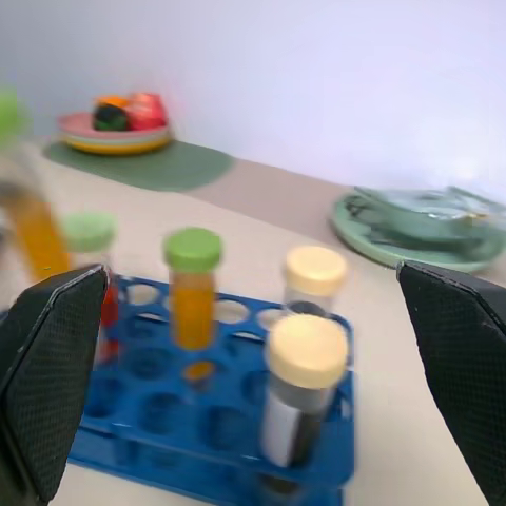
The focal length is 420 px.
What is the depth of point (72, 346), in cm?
7.7
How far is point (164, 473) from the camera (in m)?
0.231
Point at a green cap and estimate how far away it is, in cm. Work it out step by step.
Position in the image: (192, 250)
Endpoints: (164, 250), (221, 250)
Apparent size = 221 - 164 = 57 px
Real size ≈ 3.3 cm
Depth = focal length · real size / apparent size = 420 · 3.3 / 57 = 24.3 cm
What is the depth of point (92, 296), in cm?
8.6
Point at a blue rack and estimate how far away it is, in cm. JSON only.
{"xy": [157, 431], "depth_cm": 21.8}
